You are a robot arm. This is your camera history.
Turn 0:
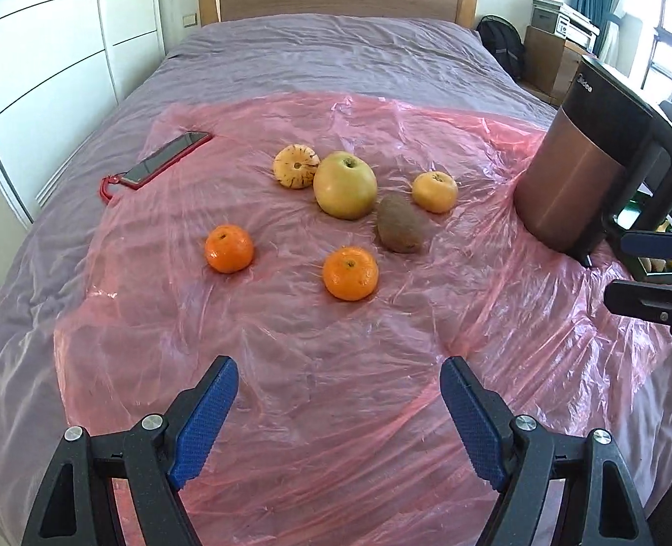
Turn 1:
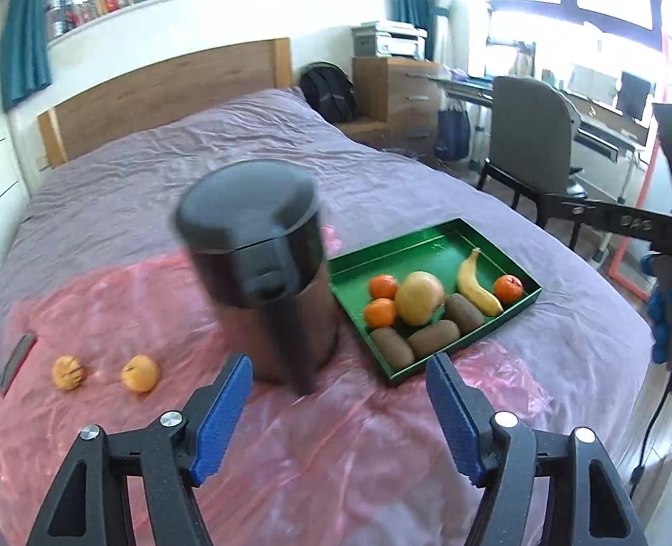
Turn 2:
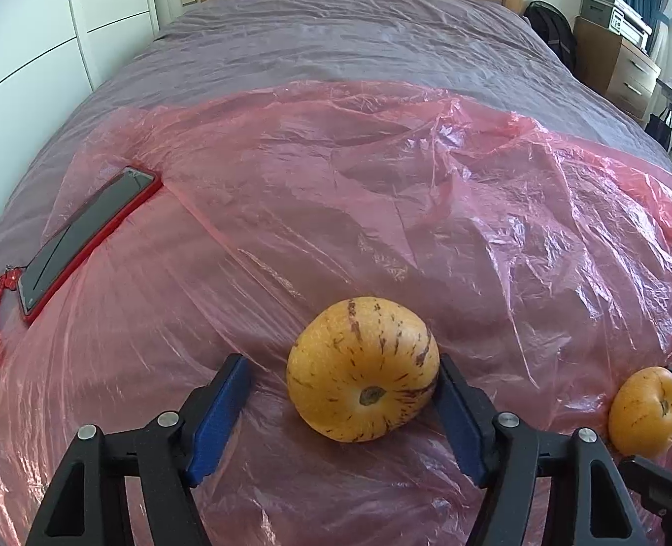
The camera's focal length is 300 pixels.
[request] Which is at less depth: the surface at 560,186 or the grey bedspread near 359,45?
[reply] surface at 560,186
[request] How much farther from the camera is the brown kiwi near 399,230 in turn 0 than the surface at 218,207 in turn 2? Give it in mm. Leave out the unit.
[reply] 115
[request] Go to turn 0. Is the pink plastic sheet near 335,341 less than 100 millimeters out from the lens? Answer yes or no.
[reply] no
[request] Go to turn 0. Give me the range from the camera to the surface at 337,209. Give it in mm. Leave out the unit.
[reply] 302
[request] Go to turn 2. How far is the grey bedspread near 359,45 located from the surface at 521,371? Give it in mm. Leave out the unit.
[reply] 495
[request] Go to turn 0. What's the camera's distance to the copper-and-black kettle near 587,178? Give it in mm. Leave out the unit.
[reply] 232
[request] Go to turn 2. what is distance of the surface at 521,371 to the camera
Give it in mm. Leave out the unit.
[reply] 103
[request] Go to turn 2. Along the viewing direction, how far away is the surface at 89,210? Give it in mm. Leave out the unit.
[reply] 188
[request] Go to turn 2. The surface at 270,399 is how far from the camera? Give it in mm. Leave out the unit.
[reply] 106
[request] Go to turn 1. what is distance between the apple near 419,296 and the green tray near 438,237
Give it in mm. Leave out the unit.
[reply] 214
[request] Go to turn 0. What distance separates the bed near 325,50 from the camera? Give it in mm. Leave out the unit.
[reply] 812
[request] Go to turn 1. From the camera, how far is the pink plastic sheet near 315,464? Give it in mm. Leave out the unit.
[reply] 266
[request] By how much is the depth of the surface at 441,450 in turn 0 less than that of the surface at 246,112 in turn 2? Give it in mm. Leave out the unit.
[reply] 44
